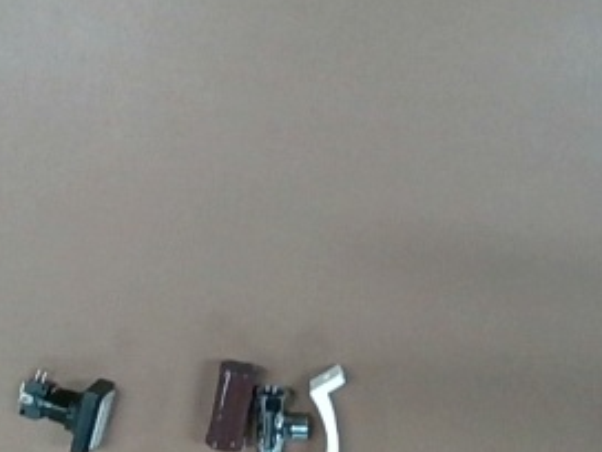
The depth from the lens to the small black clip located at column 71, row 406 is 60.1 cm.
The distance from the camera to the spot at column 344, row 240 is 61.5 cm.
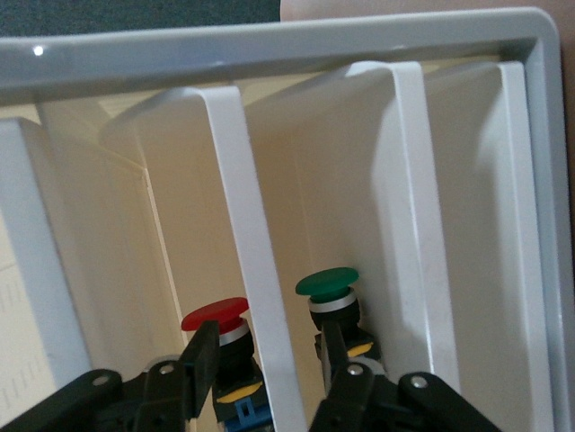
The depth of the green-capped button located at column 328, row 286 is 20.1 cm.
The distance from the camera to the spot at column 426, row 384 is 10.6 cm.
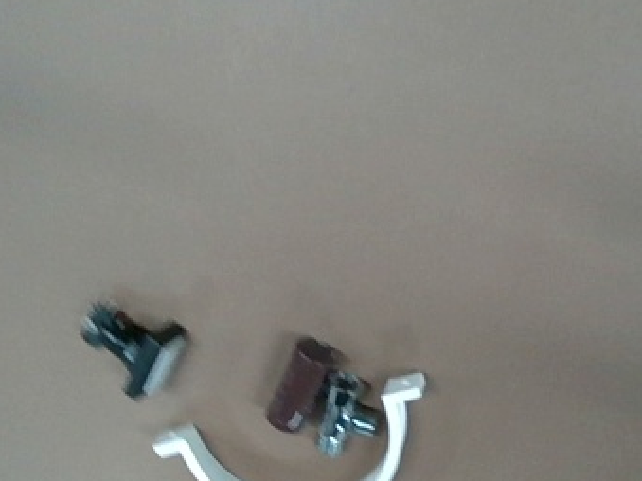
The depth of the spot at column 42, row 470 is 57.4 cm.
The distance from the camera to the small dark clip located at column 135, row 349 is 50.3 cm.
